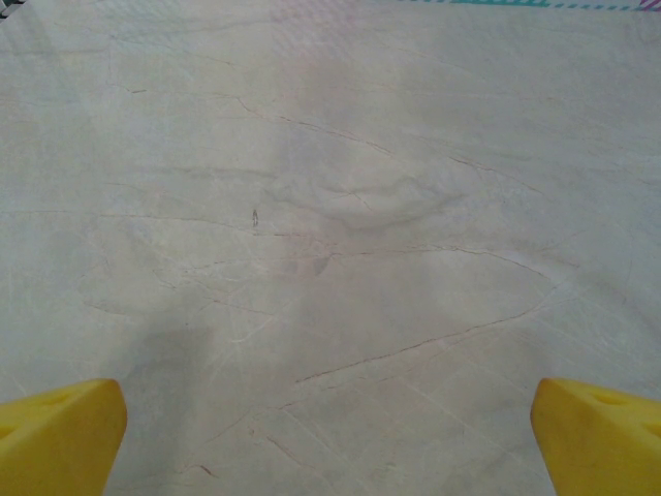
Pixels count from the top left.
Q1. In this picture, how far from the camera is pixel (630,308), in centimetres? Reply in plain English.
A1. The camera sees pixel (630,308) at a depth of 17.0cm.

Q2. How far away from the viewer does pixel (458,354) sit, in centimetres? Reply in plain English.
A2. Pixel (458,354) lies at roughly 15.5cm from the camera.

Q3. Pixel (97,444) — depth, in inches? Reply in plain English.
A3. The z-distance from the camera to pixel (97,444) is 3.3in.

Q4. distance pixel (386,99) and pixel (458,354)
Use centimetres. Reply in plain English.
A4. The distance of pixel (386,99) from pixel (458,354) is about 17.1cm.

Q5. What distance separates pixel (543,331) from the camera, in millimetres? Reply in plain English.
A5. From the lens, pixel (543,331) is about 162mm away.

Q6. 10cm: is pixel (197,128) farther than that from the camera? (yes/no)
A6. yes

